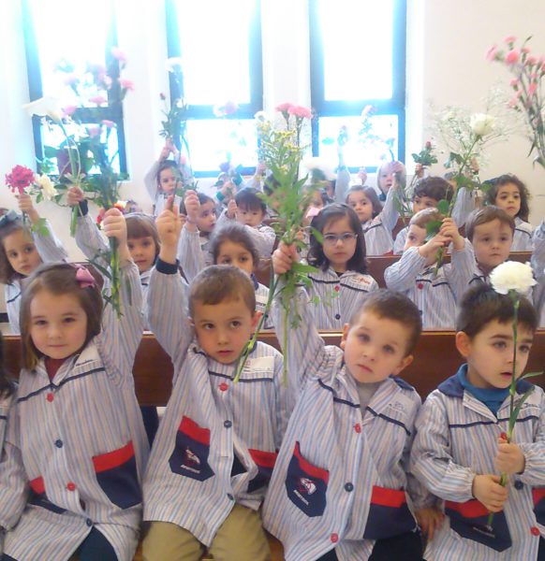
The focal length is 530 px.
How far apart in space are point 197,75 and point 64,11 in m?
1.76

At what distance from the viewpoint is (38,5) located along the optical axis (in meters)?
5.84

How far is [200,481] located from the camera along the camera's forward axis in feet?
5.74

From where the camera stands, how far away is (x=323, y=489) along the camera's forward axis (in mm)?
1658

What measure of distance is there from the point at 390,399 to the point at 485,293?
1.58 feet

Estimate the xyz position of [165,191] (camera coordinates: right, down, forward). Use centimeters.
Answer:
(-101, -84, 494)

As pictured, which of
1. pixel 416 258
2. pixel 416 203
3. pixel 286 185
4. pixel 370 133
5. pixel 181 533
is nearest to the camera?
pixel 286 185

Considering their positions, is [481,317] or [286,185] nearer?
[286,185]

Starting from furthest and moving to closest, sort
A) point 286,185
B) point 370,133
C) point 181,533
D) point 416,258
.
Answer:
point 370,133 → point 416,258 → point 181,533 → point 286,185

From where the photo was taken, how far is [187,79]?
6.93 m

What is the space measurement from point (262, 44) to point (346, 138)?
3.67 m

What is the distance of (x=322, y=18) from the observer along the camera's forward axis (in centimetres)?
692

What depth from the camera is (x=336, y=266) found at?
294 cm

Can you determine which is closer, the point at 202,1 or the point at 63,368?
the point at 63,368

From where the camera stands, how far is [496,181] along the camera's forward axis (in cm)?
423

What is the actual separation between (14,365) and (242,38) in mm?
6014

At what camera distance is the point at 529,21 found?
19.7ft

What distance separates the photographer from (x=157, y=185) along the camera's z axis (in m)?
5.27

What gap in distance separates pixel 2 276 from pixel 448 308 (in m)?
2.51

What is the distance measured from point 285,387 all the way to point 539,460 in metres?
0.80

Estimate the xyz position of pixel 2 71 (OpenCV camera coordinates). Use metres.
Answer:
(-3.27, -2.54, 6.38)

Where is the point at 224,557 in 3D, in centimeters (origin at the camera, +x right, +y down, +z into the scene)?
(-15, 84, 159)

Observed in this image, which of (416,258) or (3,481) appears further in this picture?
(416,258)
